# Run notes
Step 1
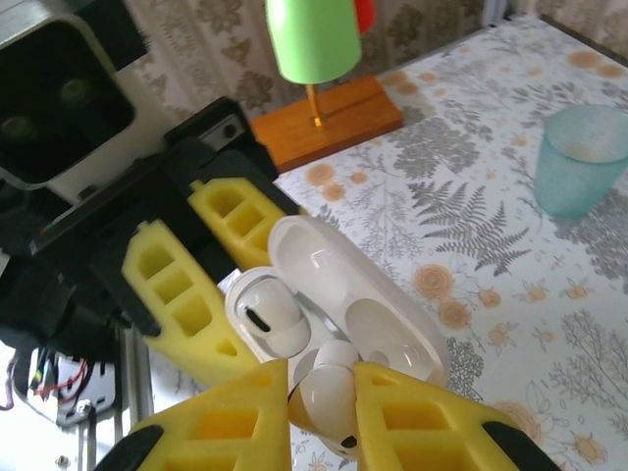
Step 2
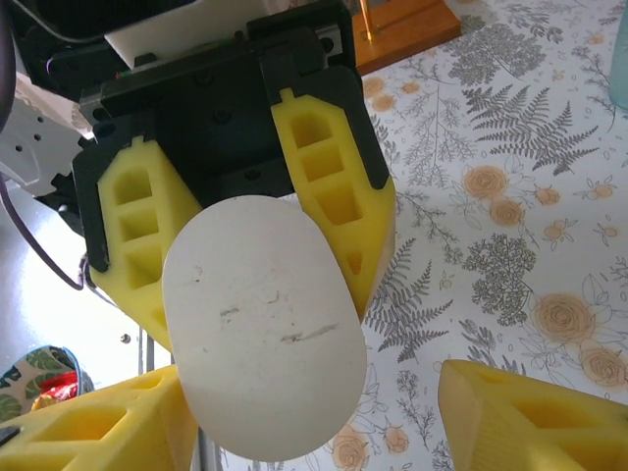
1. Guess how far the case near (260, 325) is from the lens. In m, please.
Depth: 0.080 m.
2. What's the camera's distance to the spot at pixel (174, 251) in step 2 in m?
It's roughly 0.085 m from the lens.
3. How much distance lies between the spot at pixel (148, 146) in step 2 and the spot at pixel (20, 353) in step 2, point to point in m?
Just about 0.516 m.
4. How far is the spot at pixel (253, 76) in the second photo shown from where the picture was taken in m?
About 0.121 m from the camera.
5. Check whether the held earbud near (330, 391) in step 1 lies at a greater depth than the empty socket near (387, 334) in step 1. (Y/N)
N.
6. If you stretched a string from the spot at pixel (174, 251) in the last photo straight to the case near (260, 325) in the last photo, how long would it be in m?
It's about 0.025 m.
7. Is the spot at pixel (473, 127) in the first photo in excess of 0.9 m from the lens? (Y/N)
N.
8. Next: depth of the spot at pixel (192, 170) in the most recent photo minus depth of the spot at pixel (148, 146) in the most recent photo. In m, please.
The spot at pixel (192, 170) in the most recent photo is farther by 0.031 m.
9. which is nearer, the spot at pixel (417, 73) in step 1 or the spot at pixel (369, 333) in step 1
The spot at pixel (369, 333) in step 1, by the look of it.
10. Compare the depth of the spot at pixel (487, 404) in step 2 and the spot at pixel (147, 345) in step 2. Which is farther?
the spot at pixel (147, 345) in step 2
